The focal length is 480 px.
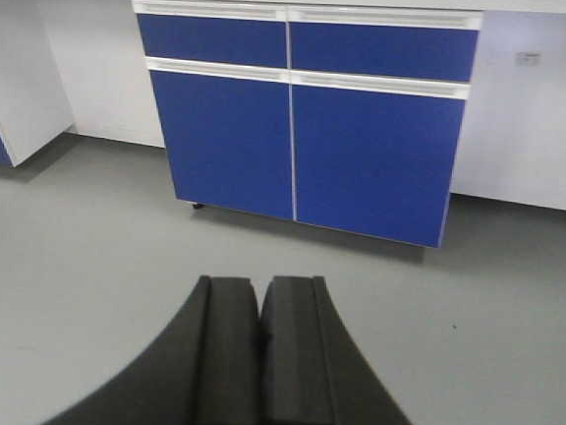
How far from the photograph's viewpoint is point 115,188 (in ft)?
5.612

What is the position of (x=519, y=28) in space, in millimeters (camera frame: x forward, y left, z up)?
(1164, -561, 439)

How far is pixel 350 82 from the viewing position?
3.375ft

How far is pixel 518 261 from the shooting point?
4.448 ft

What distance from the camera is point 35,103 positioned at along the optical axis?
5.514 feet

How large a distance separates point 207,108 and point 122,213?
584mm

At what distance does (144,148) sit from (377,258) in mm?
1057

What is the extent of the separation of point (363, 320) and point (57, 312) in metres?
0.785

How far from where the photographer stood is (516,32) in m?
1.171

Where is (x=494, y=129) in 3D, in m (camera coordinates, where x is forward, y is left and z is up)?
(1.319, -0.565, 0.223)

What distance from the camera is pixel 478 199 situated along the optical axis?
5.075ft

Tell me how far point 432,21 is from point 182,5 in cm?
52.6

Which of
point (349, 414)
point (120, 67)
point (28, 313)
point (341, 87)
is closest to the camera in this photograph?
point (349, 414)

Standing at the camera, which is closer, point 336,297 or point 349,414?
point 349,414

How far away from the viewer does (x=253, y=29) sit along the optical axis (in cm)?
101.4

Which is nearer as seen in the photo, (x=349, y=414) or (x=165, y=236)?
(x=349, y=414)

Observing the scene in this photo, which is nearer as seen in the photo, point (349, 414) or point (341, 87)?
point (349, 414)

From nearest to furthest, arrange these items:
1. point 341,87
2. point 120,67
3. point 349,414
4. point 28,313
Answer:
point 349,414
point 341,87
point 28,313
point 120,67

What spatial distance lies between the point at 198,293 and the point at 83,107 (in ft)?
6.196

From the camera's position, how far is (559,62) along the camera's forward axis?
3.871ft

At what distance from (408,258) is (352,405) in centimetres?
132.0

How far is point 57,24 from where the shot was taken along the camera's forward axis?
160.1 centimetres

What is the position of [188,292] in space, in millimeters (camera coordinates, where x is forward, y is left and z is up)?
(1283, 250, -211)
